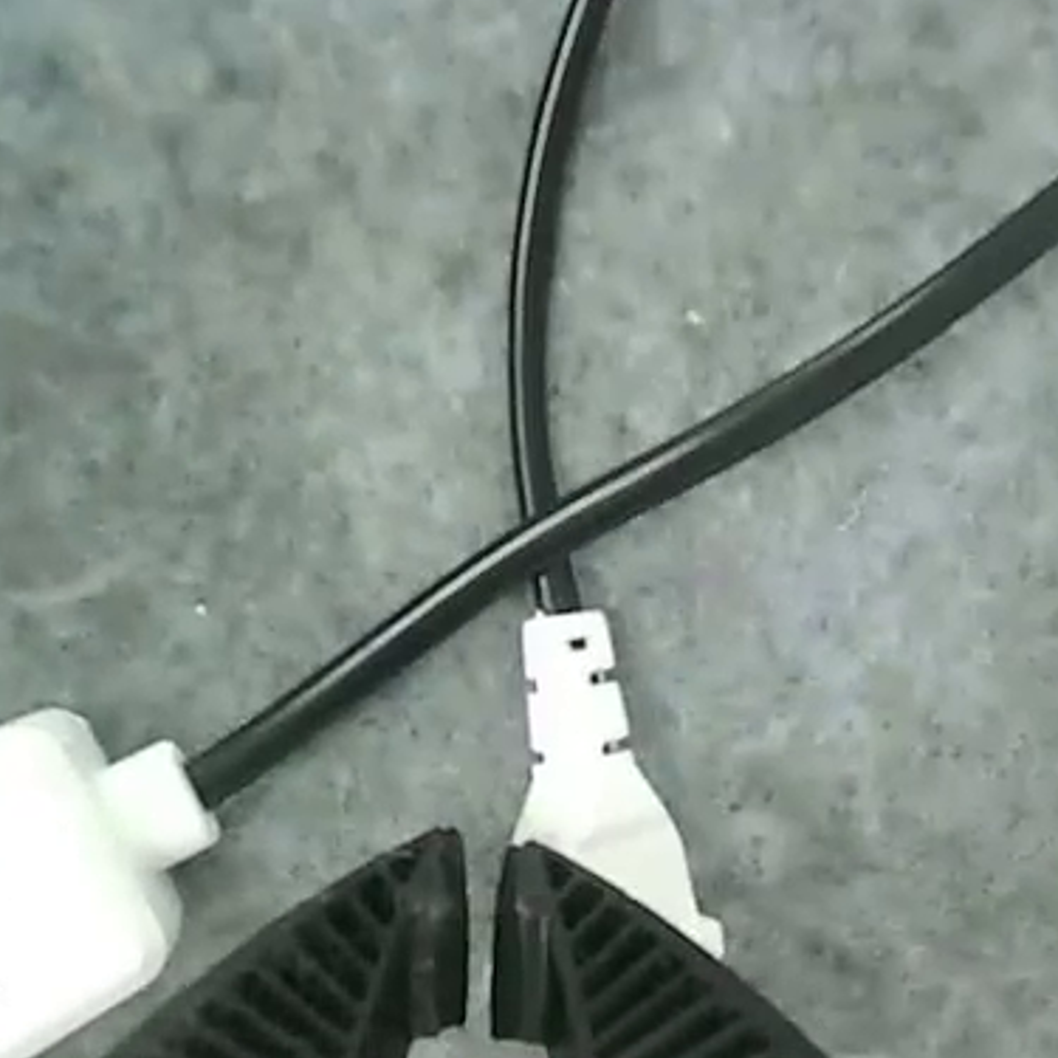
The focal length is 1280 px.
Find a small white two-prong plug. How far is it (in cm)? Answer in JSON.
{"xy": [591, 743], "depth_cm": 14.4}
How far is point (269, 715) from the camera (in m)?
0.142
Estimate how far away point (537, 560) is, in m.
0.143
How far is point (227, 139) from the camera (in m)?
0.138
